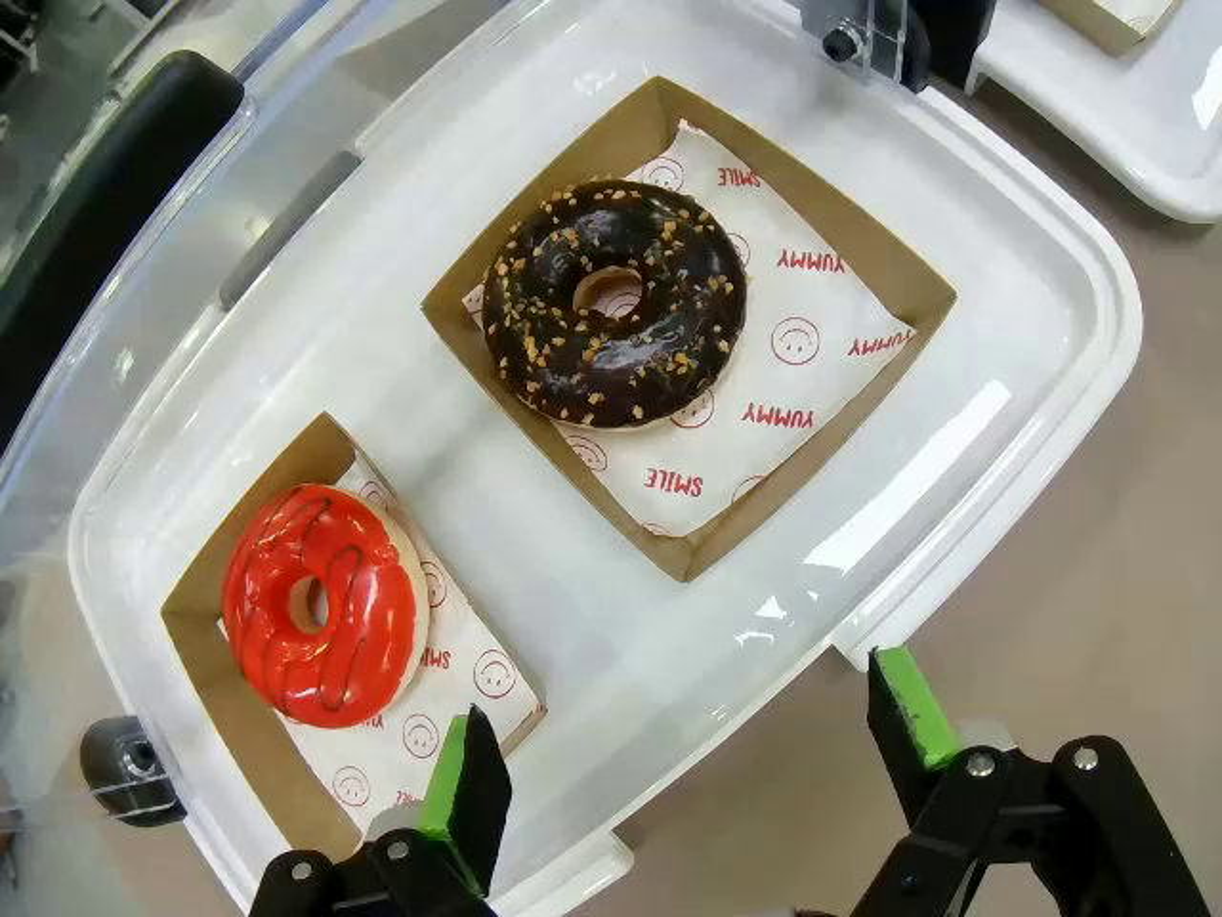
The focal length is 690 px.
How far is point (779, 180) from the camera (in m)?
0.23
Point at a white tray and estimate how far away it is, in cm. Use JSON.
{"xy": [652, 667], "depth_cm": 23.4}
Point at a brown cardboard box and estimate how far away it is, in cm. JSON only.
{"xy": [638, 128], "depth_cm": 24.0}
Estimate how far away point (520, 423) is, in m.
0.23
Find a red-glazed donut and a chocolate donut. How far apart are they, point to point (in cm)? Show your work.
Red-glazed donut: at (337, 677), depth ≈ 23.3 cm
Chocolate donut: at (587, 367), depth ≈ 21.9 cm
Difference in the image plane ≈ 14.3 cm
Depth difference = 23.3 - 21.9 = 1.4 cm
Straight-line distance = sqrt(difference in the image plane^2 + depth difference^2) = sqrt(14.3^2 + 1.4^2) = 14.4 cm
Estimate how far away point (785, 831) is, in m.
0.23
